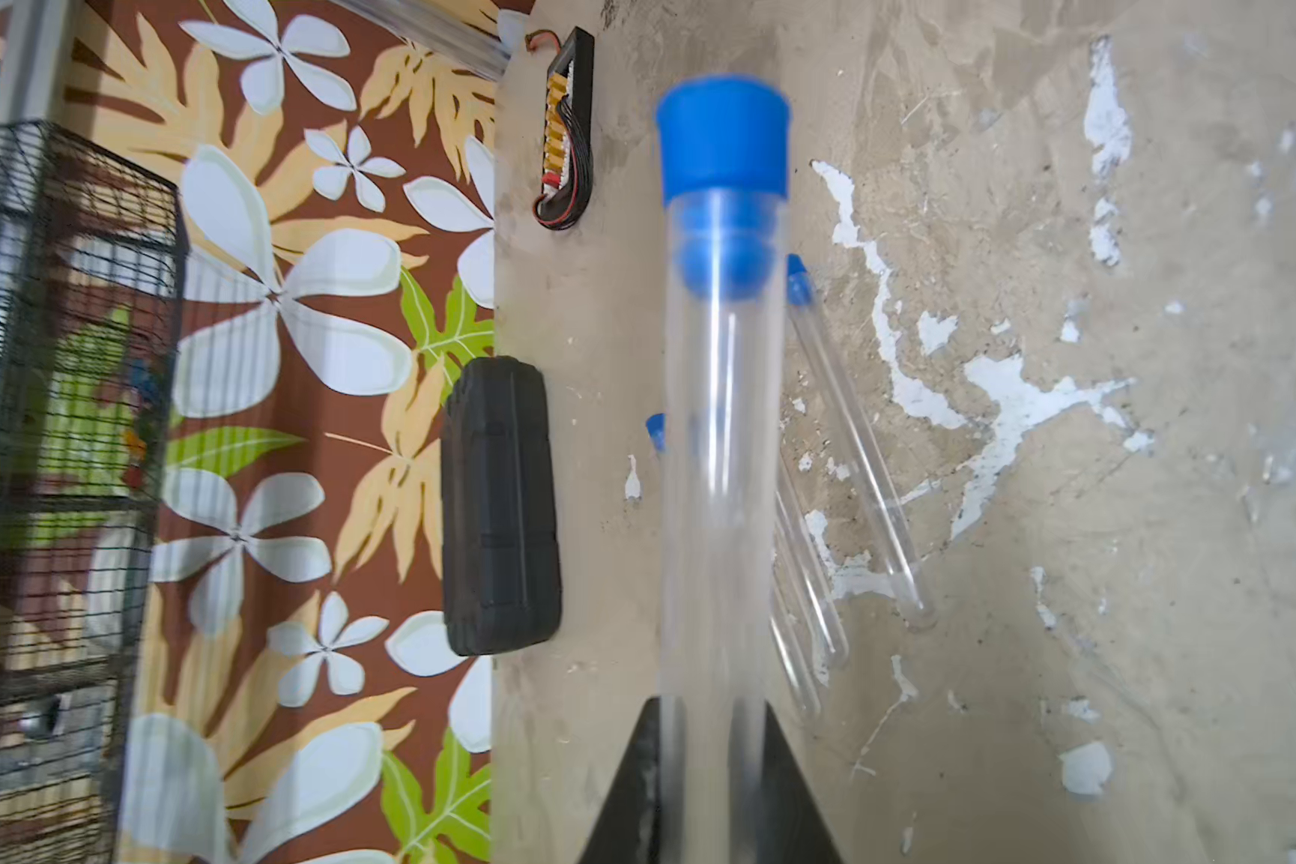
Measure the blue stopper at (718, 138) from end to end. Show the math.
Actual size ≈ 1.5 cm
Edge pixels: (660, 142), (788, 135)
Size in pixels = √((788 − 660)² + (142 − 135)²) = 128 px
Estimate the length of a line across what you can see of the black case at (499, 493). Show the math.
Actual size ≈ 24.0 cm
Edge pixels: (498, 357), (502, 651)
Size in pixels = √((502 − 498)² + (651 − 357)²) = 294 px
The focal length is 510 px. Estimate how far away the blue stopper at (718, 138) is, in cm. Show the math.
Distance from the camera = focal length × actual size ÷ size in pixels = 510 × 1.5 ÷ 128 = 6.0 cm
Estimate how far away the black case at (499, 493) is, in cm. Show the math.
Distance from the camera = focal length × actual size ÷ size in pixels = 510 × 24.0 ÷ 294 = 41.6 cm
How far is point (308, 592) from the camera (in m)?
0.50
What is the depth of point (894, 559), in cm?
20.3
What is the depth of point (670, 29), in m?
0.35
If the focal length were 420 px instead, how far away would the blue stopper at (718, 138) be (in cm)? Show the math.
Distance from the camera = focal length × actual size ÷ size in pixels = 420 × 1.5 ÷ 128 = 4.9 cm
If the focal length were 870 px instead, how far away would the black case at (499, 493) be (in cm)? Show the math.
Distance from the camera = focal length × actual size ÷ size in pixels = 870 × 24.0 ÷ 294 = 71.0 cm
